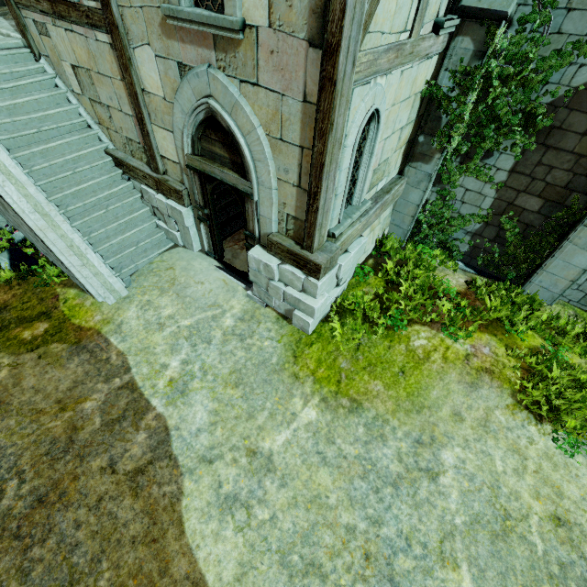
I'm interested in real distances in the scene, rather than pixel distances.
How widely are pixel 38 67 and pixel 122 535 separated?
9993mm

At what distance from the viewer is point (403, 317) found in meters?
6.41

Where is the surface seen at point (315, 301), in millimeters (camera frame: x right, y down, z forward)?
(413, 149, 5621)

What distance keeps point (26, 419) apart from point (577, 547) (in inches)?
348

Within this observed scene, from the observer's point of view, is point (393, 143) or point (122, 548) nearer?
point (122, 548)

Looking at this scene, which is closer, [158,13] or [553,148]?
[158,13]

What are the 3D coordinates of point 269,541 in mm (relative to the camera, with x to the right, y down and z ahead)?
(-342, 3494, 4133)

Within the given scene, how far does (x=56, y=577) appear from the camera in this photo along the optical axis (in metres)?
3.79

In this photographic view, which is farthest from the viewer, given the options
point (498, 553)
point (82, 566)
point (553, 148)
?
point (553, 148)

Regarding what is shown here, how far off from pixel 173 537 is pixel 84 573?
111 centimetres

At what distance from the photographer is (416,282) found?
6.95 metres

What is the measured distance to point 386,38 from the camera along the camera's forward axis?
3922mm

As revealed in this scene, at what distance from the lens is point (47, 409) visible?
5.13 metres

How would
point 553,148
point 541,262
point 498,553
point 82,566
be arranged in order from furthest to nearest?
point 541,262, point 553,148, point 498,553, point 82,566

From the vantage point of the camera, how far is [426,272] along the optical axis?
7203 mm

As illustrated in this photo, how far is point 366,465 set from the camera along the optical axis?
483cm

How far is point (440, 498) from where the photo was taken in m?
4.58

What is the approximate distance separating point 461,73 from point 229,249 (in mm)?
6189

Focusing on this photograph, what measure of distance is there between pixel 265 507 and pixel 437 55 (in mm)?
8591

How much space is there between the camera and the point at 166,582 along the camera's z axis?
3809 mm

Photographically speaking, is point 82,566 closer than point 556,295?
Yes

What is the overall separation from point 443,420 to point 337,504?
7.91 ft

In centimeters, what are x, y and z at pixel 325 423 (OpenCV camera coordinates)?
(56, 231, 523)
